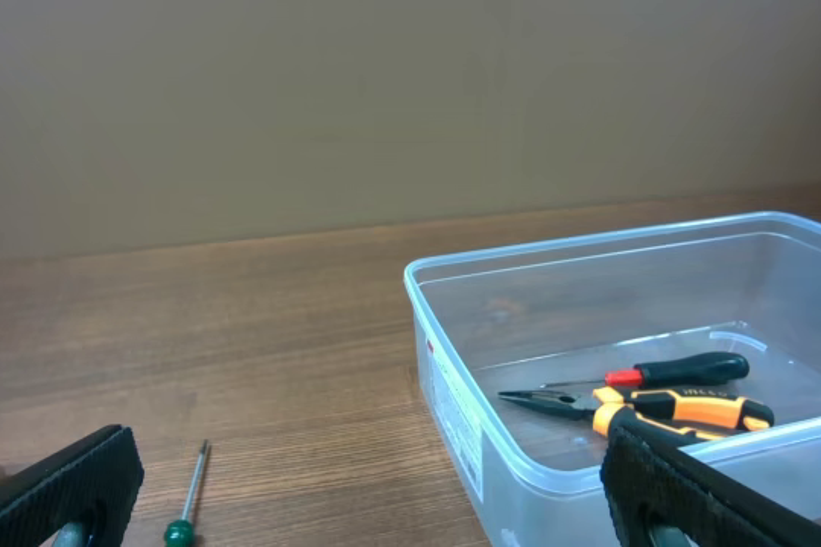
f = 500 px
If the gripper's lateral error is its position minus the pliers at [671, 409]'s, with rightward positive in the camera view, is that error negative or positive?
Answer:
negative
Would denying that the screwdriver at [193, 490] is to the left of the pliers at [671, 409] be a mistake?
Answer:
yes
